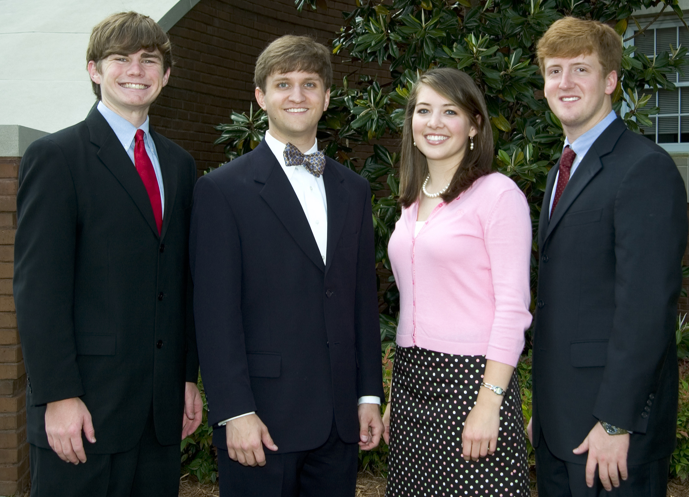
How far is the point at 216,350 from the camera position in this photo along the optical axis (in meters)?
2.26

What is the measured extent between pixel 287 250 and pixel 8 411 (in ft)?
8.30

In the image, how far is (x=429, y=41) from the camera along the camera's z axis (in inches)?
192

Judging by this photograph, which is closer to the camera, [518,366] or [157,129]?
[518,366]

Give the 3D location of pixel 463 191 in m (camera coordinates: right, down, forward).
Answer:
(0.47, -0.22, 2.50)

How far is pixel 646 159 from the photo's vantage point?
2120mm

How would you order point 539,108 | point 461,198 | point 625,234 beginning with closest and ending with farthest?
point 625,234
point 461,198
point 539,108

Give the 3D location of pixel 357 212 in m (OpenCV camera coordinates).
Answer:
(0.05, -0.15, 2.66)

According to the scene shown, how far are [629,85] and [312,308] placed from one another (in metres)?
4.17

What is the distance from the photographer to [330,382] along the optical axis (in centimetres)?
246

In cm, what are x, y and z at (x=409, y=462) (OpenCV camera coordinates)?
(26, 84, 250)

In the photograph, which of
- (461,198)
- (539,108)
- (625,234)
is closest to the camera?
(625,234)

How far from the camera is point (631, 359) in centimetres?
205

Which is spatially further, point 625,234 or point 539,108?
point 539,108

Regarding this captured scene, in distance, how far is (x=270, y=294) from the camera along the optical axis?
237 centimetres

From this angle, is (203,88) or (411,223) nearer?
(411,223)

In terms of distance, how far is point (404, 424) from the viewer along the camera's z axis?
2.53m

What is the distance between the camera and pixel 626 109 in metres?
11.4

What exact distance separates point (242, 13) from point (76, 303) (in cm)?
613

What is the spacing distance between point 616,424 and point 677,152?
10.3m

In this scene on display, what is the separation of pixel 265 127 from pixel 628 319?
3901mm

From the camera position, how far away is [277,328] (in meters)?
2.37

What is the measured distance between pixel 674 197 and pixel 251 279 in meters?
1.49
